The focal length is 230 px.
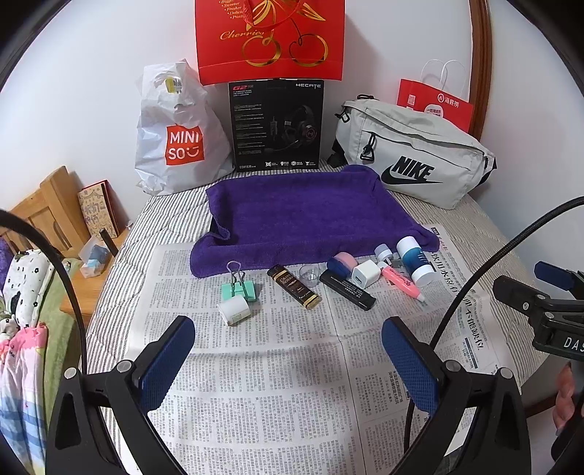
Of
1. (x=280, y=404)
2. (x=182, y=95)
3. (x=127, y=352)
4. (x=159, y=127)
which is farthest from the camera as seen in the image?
(x=159, y=127)

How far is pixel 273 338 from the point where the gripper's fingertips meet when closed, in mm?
127

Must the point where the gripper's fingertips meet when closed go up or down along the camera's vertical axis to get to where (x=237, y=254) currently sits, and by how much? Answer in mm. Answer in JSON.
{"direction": "up", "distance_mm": 34}

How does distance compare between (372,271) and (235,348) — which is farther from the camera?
(372,271)

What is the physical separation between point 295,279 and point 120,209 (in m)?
0.744

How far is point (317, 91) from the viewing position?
39.7cm

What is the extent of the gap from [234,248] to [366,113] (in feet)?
1.289

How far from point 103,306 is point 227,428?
0.267 meters

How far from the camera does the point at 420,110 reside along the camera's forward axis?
0.414 m

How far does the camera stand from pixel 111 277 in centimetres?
30.0

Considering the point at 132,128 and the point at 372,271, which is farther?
the point at 132,128

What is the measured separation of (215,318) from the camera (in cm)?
26.2

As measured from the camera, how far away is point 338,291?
0.926ft

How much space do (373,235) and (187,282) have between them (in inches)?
10.97

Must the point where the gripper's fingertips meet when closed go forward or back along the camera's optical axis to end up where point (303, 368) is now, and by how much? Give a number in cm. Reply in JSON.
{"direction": "forward", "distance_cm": 8.4}

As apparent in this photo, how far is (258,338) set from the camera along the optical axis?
0.791ft

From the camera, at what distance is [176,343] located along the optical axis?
0.275 feet

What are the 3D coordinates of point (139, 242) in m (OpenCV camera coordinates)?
(-0.288, -0.023, 0.363)

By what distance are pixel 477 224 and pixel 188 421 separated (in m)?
0.667

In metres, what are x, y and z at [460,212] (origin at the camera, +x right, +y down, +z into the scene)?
(0.432, -0.105, 0.437)

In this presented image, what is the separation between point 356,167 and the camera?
462mm

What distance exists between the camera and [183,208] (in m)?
0.433

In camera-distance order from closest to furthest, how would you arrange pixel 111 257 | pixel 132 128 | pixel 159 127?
pixel 159 127 → pixel 132 128 → pixel 111 257

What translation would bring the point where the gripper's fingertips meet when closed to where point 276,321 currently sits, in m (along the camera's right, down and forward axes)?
(-0.015, 0.046, 0.129)

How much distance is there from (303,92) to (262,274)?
1.297 ft

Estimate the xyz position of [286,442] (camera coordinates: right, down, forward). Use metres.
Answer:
(-0.002, 0.181, 0.159)

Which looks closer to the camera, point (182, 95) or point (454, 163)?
point (182, 95)
